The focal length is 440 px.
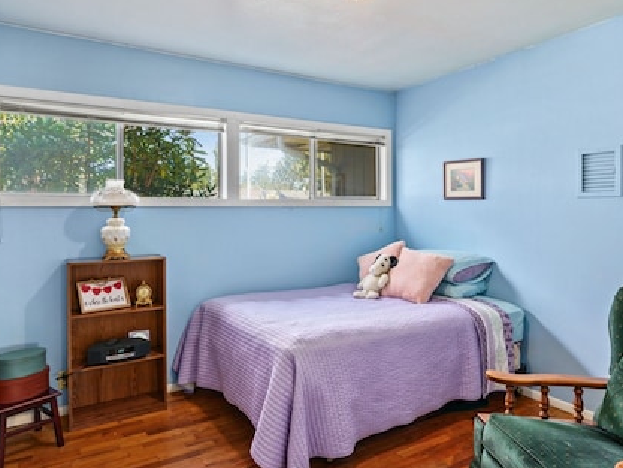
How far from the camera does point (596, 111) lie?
2.83m

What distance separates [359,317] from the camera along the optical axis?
9.23ft

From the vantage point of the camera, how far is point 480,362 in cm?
300

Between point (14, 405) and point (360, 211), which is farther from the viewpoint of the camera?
point (360, 211)

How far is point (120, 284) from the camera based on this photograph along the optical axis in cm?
299

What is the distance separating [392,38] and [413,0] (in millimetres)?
559

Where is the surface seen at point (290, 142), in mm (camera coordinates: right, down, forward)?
(-191, -826, 3932)

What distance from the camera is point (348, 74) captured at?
12.5 ft

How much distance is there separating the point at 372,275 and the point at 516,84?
71.7 inches

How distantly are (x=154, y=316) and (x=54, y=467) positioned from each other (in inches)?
42.3

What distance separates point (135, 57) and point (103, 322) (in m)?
1.89

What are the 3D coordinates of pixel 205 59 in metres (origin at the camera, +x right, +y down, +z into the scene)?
(-0.83, -1.36, 3.36)

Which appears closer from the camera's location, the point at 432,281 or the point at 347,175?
the point at 432,281

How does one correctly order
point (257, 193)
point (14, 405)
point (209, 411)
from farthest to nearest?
point (257, 193) → point (209, 411) → point (14, 405)

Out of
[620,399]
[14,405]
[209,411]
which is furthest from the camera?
[209,411]

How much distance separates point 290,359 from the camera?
2276mm

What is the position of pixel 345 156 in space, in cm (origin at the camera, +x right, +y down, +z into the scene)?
(33, -77, 431)

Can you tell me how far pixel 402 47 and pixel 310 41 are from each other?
0.69 metres

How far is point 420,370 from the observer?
2.72 metres

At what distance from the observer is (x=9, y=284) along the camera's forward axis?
2.78m

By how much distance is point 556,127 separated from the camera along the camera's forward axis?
3.07m

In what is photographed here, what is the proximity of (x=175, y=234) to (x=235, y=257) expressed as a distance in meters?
0.52

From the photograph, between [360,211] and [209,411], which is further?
[360,211]
